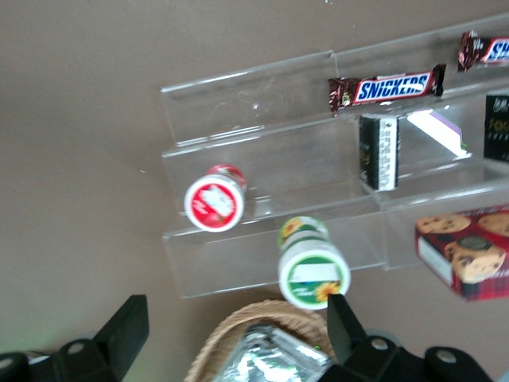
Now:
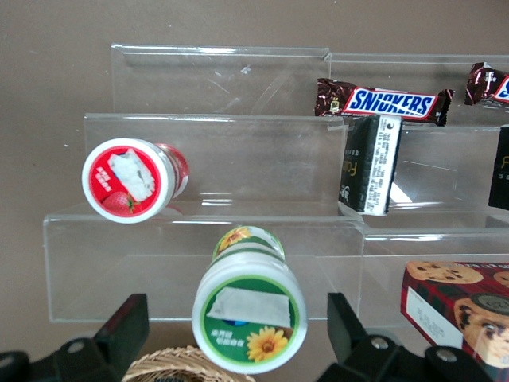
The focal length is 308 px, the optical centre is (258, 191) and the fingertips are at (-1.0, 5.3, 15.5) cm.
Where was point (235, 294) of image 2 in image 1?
[303, 268]
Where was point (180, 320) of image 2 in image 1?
[261, 284]
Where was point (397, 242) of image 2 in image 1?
[407, 206]
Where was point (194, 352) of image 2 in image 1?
[271, 304]
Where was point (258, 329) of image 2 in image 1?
[320, 284]
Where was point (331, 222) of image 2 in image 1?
[356, 201]
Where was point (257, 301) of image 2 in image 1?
[316, 269]
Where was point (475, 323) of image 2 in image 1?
[456, 258]
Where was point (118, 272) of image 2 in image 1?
[219, 260]
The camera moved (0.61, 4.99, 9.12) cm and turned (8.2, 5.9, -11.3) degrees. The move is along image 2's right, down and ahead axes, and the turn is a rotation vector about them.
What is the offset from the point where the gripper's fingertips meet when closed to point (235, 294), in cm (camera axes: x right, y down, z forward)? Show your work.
Match in image 1: (303, 268)
Lens distortion: small
Without the rotation = (303, 268) rotated by (-8.2, -5.9, 11.3) degrees = (252, 321)
Parallax in y = 321 - 294 = 27 px
Pixels from centre = 321 - 191 = 130 px
Depth = (focal length * move down - pixels from centre * move ahead) / parallax = (308 * 4.99 - 130 * 9.12) / 27 = (1536.92 - 1185.6) / 27 = 351.32 / 27 = 13.0 cm
Right of the camera = (x - centre x) * depth / focal length = (235 - 258) * 13.0 / 308 = -1.0 cm
Down from the camera = (y - centre y) * depth / focal length = (294 - 191) * 13.0 / 308 = 4.3 cm
Offset = (right, down, depth) - fingertips = (-1.0, 4.3, 13.0) - (-1.0, 5.3, 15.5) = (0.0, -1.0, -2.5) cm
Between the fingers? maybe
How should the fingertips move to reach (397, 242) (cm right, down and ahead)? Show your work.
Match in image 1: (407, 206)
Lens distortion: small
Without the rotation = (407, 206) rotated by (-8.2, -5.9, 11.3) degrees = (363, 275)
Parallax in x = 363 - 397 = -34 px
Pixels from centre = 363 - 258 = 105 px
Depth = (focal length * move right - pixels from centre * move ahead) / parallax = (308 * 0.61 - 105 * 9.12) / (-34) = (187.88 - 957.6) / (-34) = -769.72 / (-34) = 22.6 cm
Right of the camera = (x - centre x) * depth / focal length = (397 - 258) * 22.6 / 308 = 10.2 cm
Down from the camera = (y - centre y) * depth / focal length = (242 - 191) * 22.6 / 308 = 3.7 cm
Offset = (right, down, depth) - fingertips = (10.2, 3.7, 22.6) - (-1.0, 5.3, 15.5) = (11.2, -1.6, 7.1) cm
Between the fingers? no
